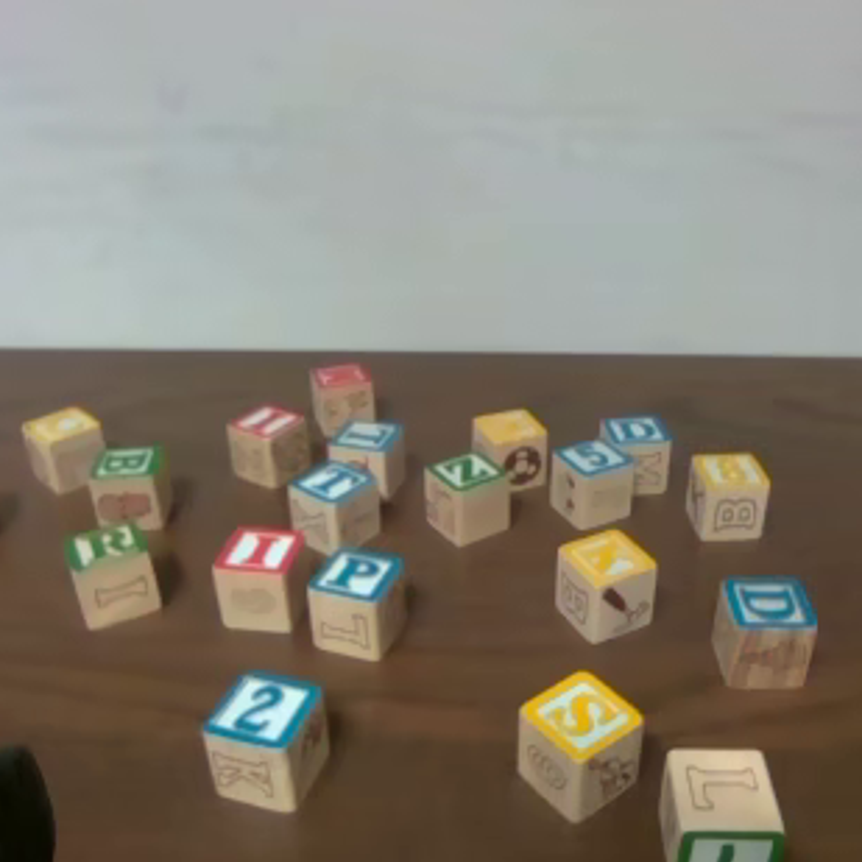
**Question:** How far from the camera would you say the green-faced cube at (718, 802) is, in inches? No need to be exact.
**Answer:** 10 in

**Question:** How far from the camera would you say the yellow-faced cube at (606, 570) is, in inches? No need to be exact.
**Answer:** 14 in

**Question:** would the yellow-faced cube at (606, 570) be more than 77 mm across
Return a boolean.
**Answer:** False

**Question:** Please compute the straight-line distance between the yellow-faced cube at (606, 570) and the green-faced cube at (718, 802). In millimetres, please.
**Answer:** 112 mm

